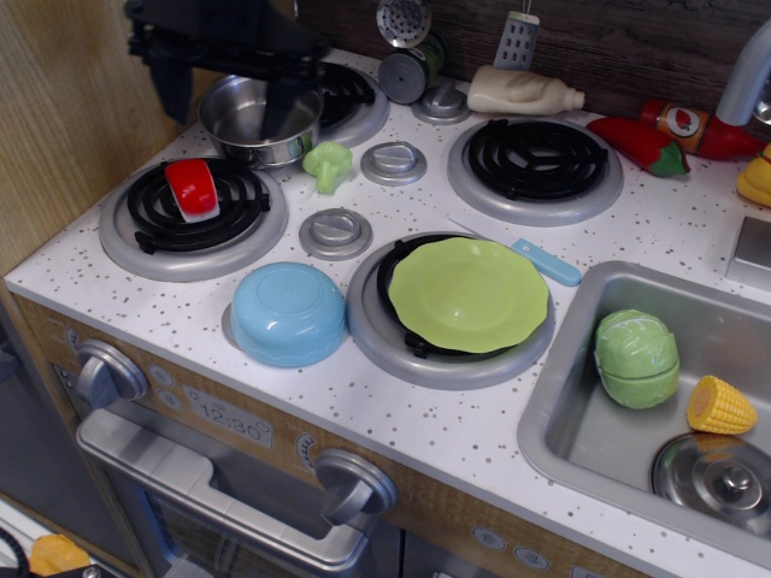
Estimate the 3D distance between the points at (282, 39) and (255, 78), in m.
0.029
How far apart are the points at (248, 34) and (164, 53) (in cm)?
4.8
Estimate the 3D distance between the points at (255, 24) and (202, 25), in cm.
2.6
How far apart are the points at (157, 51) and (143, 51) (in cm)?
1.4
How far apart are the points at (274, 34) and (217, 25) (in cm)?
3.2
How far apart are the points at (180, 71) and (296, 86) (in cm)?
6.4
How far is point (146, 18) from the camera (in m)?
0.364
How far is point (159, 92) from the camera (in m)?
0.397
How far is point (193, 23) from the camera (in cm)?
36.9
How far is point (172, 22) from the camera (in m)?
0.367
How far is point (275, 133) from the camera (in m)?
0.421
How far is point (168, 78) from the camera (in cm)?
38.7
